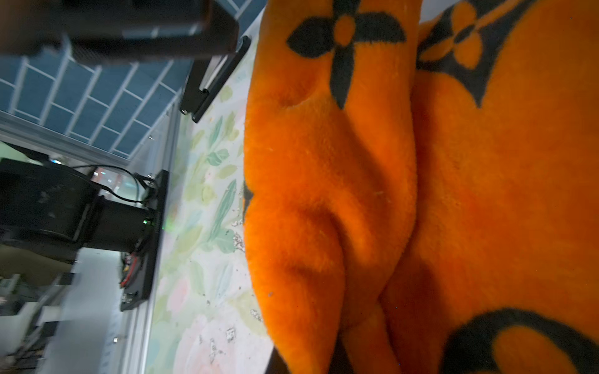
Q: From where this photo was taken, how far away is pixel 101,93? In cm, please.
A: ~45.3 centimeters
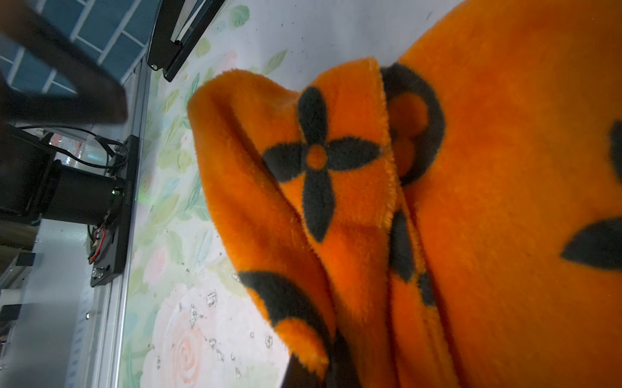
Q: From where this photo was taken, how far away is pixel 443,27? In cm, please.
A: ~8.6 centimeters
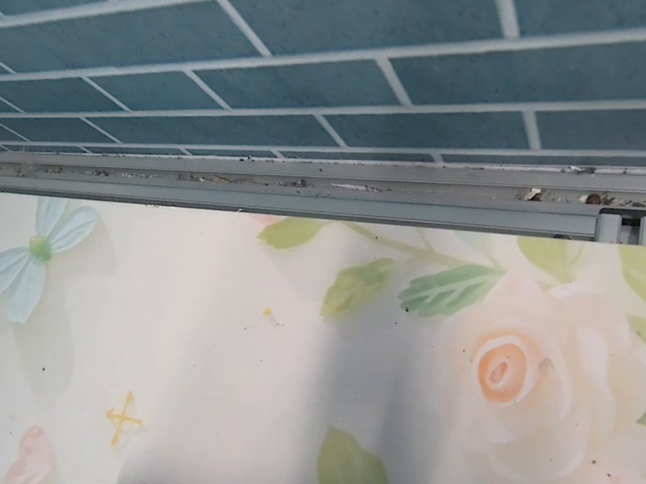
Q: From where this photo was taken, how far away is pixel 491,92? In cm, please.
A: ~22.7 centimeters
